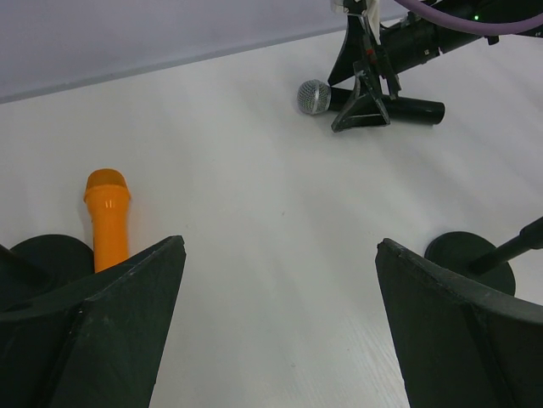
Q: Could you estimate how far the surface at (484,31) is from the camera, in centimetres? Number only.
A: 31.2
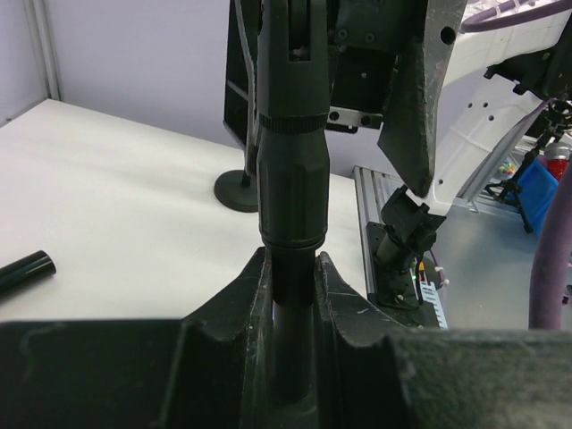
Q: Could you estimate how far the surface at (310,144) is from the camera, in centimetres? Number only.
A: 10.6
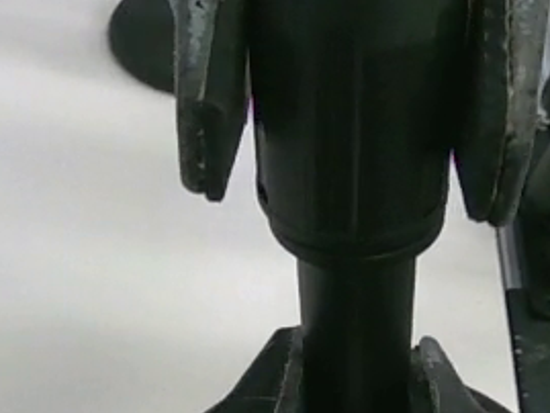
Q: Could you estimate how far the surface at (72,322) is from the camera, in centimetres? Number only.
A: 45.0
